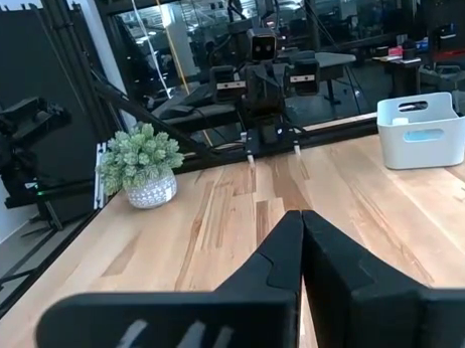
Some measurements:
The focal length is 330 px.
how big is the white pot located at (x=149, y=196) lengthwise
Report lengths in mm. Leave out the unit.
88
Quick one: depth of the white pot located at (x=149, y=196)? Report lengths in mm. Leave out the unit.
582
